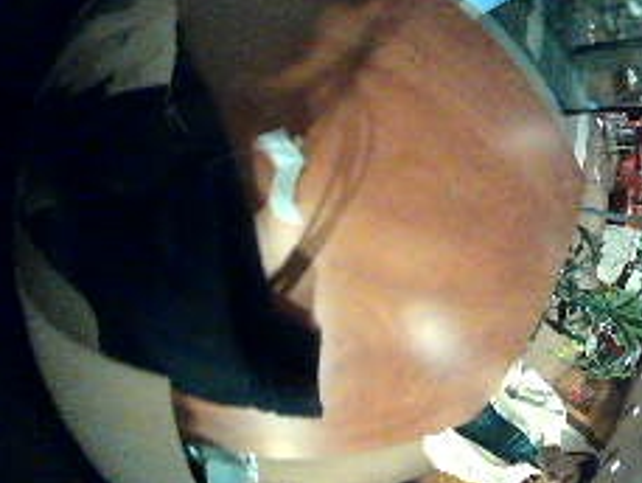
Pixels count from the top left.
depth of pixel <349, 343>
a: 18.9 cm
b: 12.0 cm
a
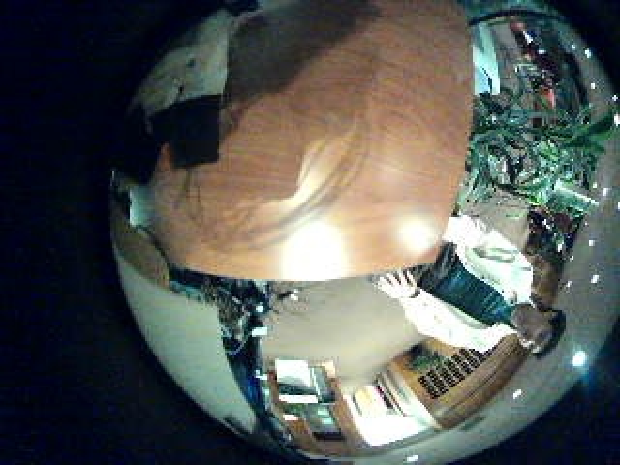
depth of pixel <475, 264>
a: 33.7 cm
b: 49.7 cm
b
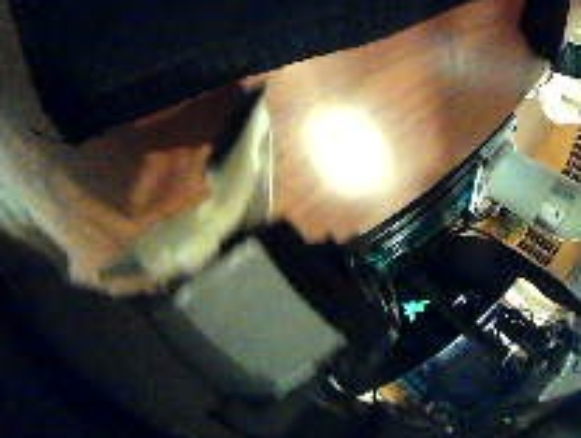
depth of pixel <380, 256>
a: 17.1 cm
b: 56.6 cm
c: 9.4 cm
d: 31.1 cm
d
